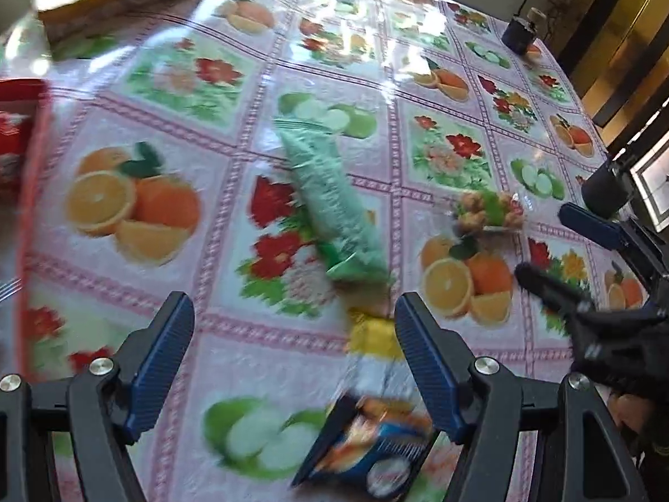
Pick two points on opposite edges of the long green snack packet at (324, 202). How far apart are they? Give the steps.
Real size ≈ 3.4 cm
Opposite edges: (306, 209), (356, 191)
Size in pixels = √((356 − 306)² + (209 − 191)²) = 53 px
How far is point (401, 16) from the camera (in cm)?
44.1
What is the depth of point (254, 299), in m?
0.199
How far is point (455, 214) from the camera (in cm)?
25.8
